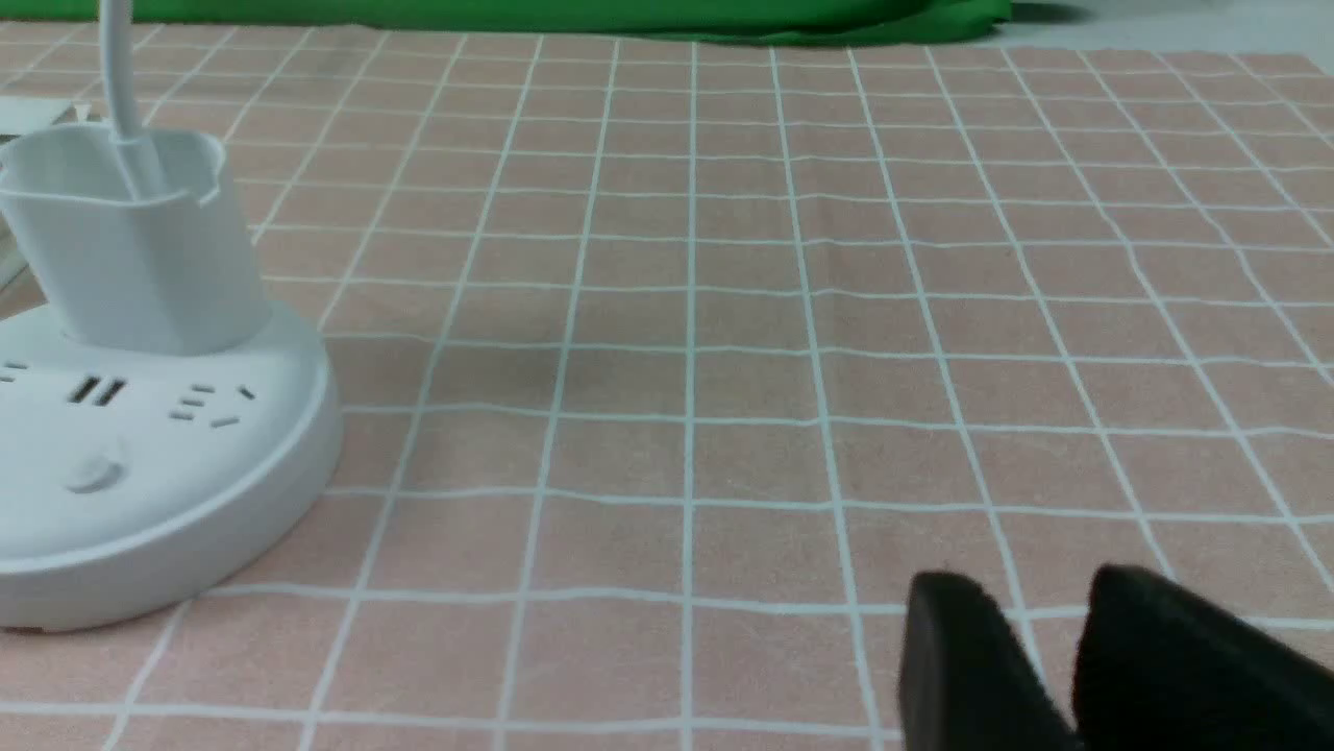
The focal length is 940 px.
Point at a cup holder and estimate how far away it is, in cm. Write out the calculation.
Position in the image: (129, 240)
Opposite edges: (96, 123), (163, 354)
Size in pixels = √((163 - 96)² + (354 - 123)²) = 241 px
Physical size ≈ 7.5 cm
Depth = focal length × physical size / size in pixels = 940 × 7.5 / 241 = 29.3 cm
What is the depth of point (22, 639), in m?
0.263
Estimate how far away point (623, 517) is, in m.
0.303
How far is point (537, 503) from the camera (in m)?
0.307
